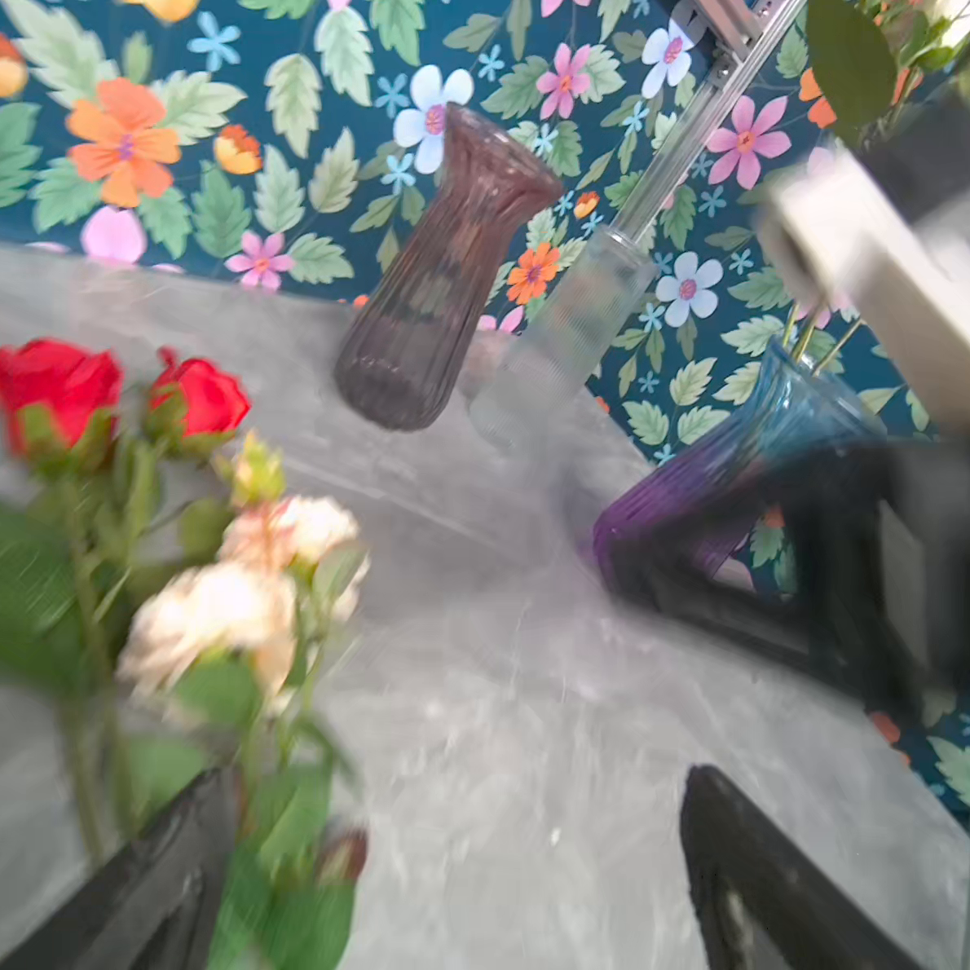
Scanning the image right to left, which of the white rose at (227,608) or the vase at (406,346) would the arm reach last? The white rose
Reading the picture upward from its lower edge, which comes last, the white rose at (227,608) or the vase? The vase
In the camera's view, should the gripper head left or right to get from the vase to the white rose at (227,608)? Left
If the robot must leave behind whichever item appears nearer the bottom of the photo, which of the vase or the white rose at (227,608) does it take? The vase
